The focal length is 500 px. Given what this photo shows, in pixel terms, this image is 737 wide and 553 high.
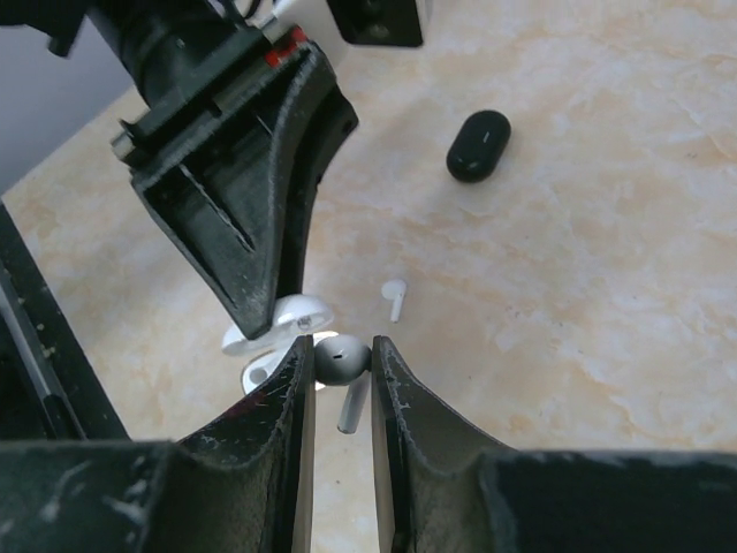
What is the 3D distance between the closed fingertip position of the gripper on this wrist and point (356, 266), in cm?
24.7

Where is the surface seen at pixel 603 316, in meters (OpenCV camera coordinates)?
(0.153, 0.026, 0.324)

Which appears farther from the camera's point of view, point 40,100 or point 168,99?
point 40,100

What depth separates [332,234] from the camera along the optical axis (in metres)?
0.415

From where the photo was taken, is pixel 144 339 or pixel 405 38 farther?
pixel 144 339

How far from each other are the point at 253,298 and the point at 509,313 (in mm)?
197

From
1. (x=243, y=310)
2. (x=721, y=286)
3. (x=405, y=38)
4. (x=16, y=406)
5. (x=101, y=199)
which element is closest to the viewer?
(x=243, y=310)

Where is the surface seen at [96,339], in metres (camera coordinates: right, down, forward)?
(-0.241, 0.055, 0.433)

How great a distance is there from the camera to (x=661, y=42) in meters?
0.416

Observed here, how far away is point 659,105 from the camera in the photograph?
387 mm

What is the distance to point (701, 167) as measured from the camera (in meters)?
0.353

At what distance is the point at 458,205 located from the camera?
394mm

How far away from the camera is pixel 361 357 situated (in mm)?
140

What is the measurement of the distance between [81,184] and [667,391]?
0.579m

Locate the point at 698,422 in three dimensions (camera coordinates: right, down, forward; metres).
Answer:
(0.187, 0.083, 0.282)

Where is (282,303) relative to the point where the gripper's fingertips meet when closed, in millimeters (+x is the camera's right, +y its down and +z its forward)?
(-31, -10, 65)

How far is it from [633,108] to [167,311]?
0.416m

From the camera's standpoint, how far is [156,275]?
44.9cm

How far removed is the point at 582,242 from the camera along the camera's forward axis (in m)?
0.352

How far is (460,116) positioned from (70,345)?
403 mm

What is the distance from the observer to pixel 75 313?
45.4 centimetres

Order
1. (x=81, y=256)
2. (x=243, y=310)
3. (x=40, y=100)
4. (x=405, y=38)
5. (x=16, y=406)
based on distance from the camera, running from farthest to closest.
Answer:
(x=40, y=100)
(x=81, y=256)
(x=16, y=406)
(x=405, y=38)
(x=243, y=310)

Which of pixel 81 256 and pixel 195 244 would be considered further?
pixel 81 256

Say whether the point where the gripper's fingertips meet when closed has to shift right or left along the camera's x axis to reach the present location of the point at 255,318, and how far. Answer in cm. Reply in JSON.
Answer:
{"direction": "left", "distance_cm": 4.1}

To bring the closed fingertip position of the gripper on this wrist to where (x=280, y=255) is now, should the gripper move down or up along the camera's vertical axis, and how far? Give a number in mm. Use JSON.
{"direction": "up", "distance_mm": 31}

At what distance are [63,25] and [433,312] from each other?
26.8cm

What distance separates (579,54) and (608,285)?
22.4 centimetres
